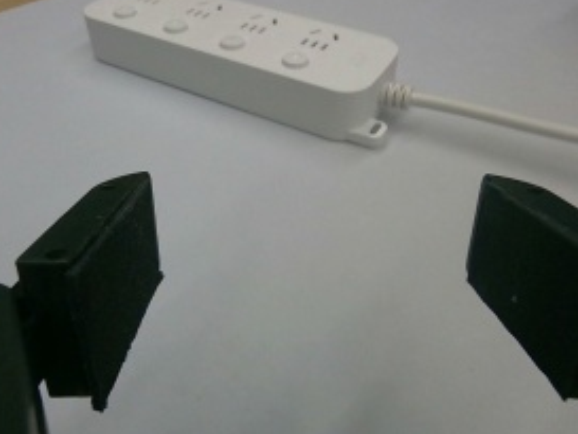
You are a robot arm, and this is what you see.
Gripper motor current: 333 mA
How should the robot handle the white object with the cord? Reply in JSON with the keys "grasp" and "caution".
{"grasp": "Grip the long body across its narrow sides", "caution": "Don't pull on the cord or press the buttons on top"}
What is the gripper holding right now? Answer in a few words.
Nothing; it's empty.
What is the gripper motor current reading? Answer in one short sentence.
The gripper motor current is 333 mA.
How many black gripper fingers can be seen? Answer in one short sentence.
Two black gripper fingers can be seen.
Roughly how far is the strip at (242, 41) from the spot at (407, 252) in the actual scene, in metres? Return JSON.
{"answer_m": 0.157}
Give me the range from the camera to the strip at (242, 41). Answer in metres. Return JSON.
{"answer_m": 0.268}
